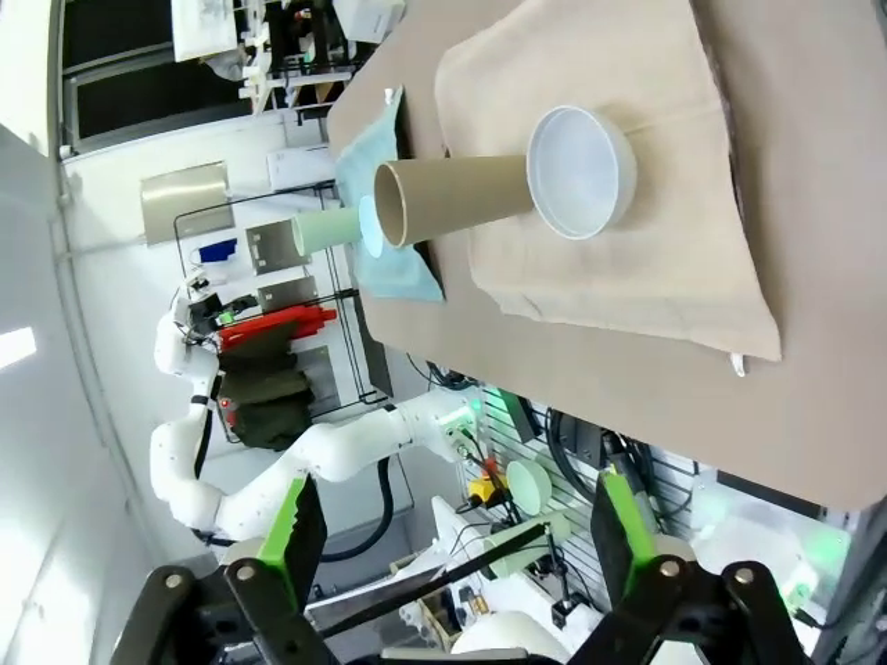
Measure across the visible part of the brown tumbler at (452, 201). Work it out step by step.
Real size ≈ 7.4 cm
Opposite edges: (445, 158), (458, 230)
Size in pixels = √((458 − 445)² + (230 − 158)²) = 73 px
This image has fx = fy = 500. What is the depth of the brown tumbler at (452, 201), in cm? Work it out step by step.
Depth = focal length × real size ÷ size in pixels = 500 × 7.4 ÷ 73 = 50.7 cm
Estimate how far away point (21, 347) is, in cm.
227.0
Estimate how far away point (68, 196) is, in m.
3.139
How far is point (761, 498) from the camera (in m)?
0.494
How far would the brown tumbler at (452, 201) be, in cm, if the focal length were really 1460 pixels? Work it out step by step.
Depth = focal length × real size ÷ size in pixels = 1460 × 7.4 ÷ 73 = 148.0 cm
